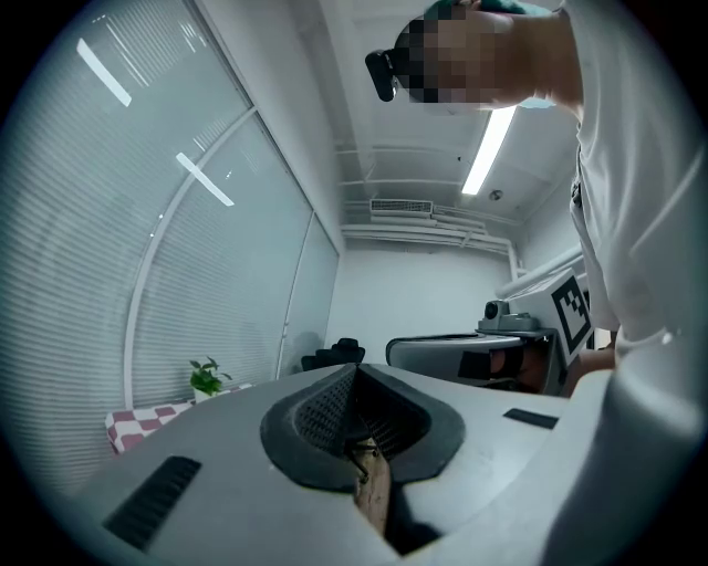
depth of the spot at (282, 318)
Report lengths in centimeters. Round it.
Approx. 134 cm
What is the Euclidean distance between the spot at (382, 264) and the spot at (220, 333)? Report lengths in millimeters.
Approx. 2395 mm
